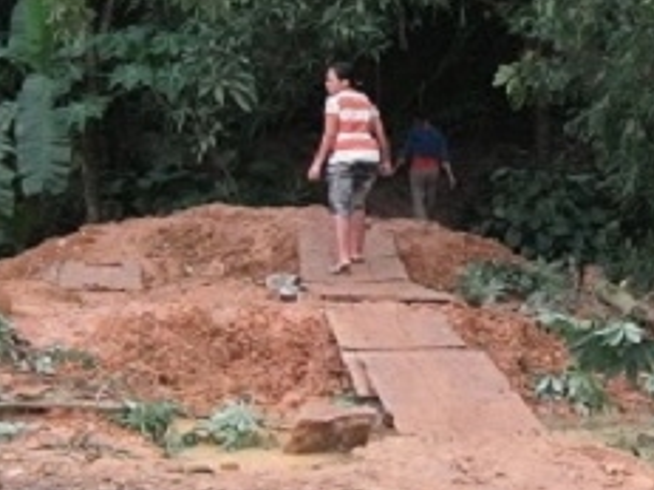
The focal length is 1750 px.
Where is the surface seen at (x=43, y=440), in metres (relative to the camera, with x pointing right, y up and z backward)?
(-1.29, -0.89, -8.07)

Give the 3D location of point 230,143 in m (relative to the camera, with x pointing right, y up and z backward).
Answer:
(-0.99, 1.05, -18.08)

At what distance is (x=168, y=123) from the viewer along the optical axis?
17680mm

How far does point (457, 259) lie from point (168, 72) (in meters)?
4.39

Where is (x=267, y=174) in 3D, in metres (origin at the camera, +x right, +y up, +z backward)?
(-0.61, 0.73, -18.21)

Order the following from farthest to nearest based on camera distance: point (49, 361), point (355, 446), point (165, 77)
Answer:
point (165, 77), point (49, 361), point (355, 446)

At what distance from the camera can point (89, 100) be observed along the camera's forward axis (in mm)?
16707

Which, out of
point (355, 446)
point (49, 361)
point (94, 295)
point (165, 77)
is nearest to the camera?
point (355, 446)

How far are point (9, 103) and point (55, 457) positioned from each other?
931 cm

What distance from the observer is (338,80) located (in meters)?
12.3

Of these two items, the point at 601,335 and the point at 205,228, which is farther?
the point at 205,228

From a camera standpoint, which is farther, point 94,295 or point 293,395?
point 94,295

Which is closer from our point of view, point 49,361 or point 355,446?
point 355,446

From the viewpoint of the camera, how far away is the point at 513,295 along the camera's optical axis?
39.7ft

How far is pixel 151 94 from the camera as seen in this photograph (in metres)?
17.6

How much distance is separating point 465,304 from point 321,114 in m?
7.59

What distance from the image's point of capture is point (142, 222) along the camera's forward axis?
14164 mm

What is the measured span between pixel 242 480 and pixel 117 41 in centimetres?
994

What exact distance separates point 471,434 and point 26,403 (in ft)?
6.97

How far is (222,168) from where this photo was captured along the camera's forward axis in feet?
58.5

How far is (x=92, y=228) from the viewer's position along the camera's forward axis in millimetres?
14193

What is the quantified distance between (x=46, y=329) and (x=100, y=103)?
6.54 meters

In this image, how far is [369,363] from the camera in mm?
9339
